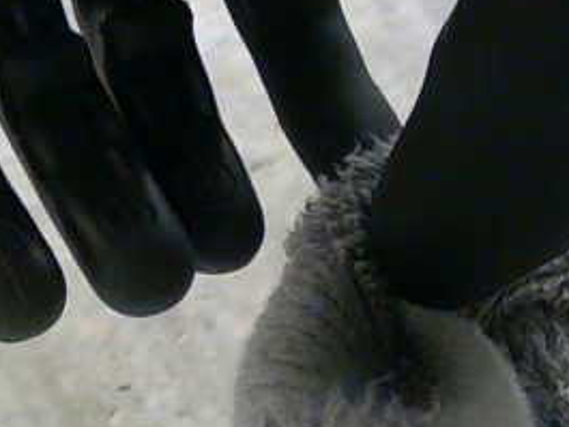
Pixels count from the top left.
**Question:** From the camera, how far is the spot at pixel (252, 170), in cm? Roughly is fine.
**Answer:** 87cm

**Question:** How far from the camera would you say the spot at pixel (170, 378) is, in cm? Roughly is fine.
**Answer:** 74cm

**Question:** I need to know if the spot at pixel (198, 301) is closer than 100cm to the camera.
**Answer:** yes

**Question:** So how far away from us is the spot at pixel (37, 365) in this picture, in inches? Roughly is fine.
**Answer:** 27in

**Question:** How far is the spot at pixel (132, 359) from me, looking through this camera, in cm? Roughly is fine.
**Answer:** 73cm

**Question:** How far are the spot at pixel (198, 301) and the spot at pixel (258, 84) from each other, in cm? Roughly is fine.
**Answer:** 26cm

